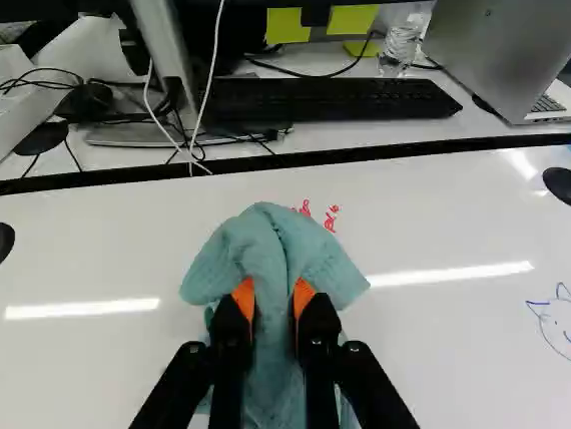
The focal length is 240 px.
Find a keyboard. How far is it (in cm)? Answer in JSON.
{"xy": [333, 99], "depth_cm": 39.9}
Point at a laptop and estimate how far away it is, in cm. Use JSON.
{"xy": [513, 56], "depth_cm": 37.2}
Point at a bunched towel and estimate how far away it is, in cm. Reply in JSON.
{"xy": [267, 238], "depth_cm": 14.3}
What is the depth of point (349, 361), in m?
0.117
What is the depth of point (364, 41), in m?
0.569
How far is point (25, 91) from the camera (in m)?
0.374
